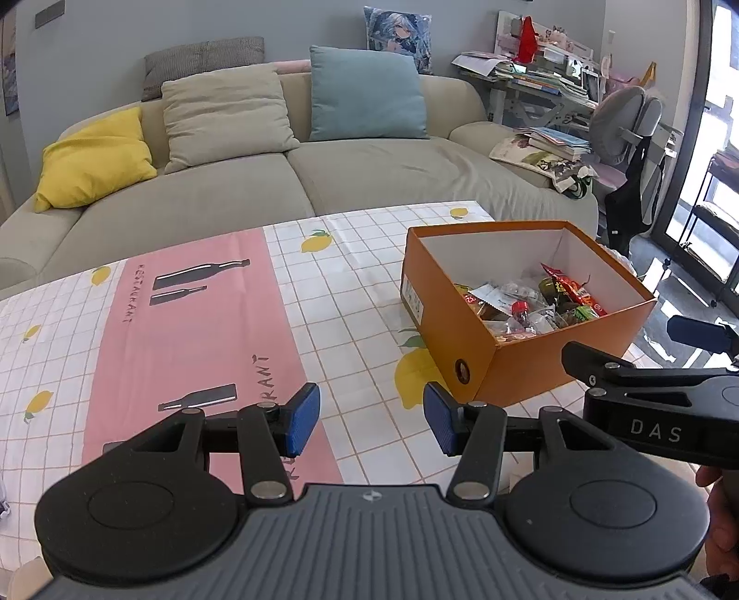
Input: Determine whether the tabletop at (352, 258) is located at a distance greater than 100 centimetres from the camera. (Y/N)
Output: N
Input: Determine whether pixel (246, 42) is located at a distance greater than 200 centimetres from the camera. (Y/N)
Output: N
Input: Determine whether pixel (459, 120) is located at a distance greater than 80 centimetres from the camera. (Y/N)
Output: Y
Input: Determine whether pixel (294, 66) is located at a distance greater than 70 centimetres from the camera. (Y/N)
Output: Y
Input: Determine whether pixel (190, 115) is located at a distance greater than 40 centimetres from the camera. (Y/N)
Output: Y
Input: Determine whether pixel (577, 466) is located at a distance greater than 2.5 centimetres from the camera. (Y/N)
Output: Y
